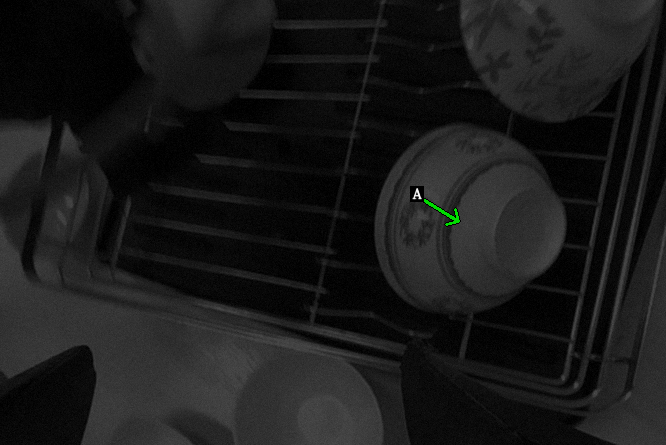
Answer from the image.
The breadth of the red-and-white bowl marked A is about one hundred four millimetres.
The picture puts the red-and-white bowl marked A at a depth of two hundred eighty millimetres.
